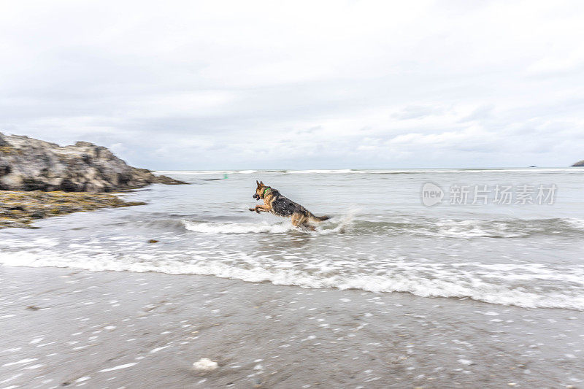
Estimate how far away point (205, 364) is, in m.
2.803
